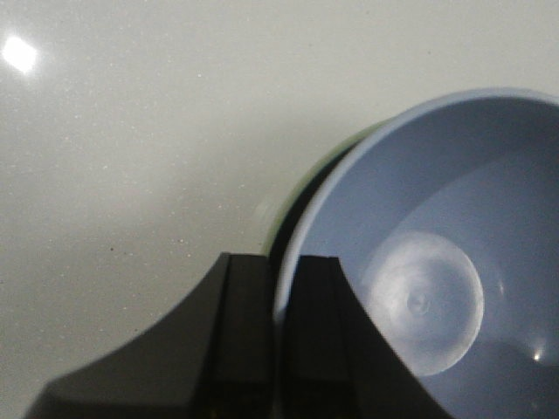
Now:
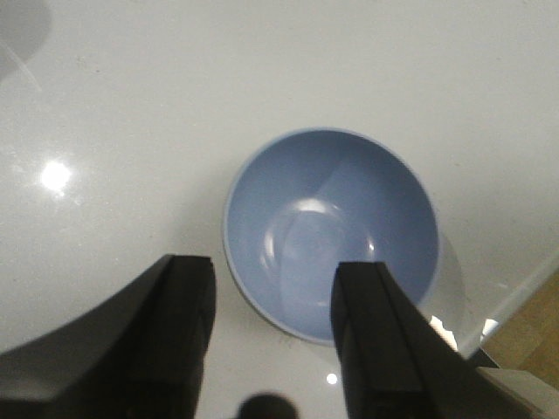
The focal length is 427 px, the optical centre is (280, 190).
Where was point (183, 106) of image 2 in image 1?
[197, 21]
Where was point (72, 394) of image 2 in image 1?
on the gripper
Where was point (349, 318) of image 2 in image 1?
on the gripper
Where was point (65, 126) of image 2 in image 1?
out of view
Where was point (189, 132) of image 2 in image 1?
[204, 74]
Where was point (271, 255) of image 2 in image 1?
hidden
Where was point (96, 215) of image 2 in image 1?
[22, 215]
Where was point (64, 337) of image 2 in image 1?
on the gripper
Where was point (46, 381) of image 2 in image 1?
on the gripper
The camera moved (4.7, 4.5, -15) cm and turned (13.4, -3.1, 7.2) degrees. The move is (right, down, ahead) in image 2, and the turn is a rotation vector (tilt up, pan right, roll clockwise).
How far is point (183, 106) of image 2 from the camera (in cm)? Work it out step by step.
Same point in image 1: (197, 21)
Lens distortion: small
Corrected for the turn = (197, 21) rotated by (-13.4, 3.1, -7.2) degrees = (212, 139)
Shift in y = 139 - 106 = 33 px
Pixels from centre = 139 - 190 = -51 px
Depth = (focal length * move down - pixels from centre * move ahead) / shift = (427 * 4.5 - (-51) * (-15)) / 33 = (1921.5 - 765) / 33 = 1156.5 / 33 = 35.0 cm
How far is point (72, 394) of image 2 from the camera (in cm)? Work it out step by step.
Same point in image 1: it moves with the camera, so can't triangulate
Depth by eye ~ 6.1 cm
